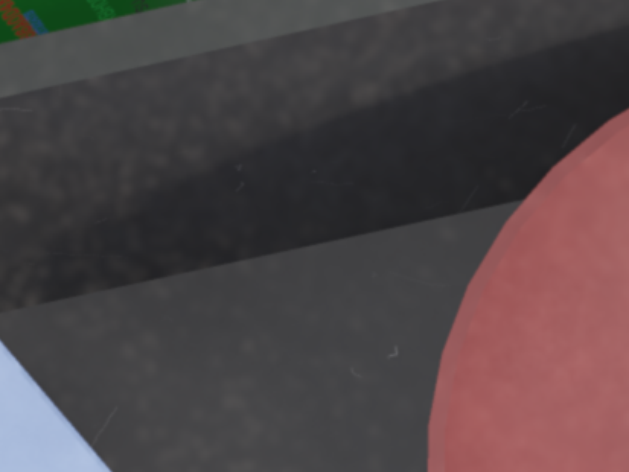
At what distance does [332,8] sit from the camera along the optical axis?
394mm

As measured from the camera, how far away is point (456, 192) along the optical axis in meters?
0.49

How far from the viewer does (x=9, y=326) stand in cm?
51.3

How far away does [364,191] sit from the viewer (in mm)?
477

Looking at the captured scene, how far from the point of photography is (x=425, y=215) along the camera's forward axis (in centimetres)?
49.9

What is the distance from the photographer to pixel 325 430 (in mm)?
491

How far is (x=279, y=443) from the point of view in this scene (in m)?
0.49
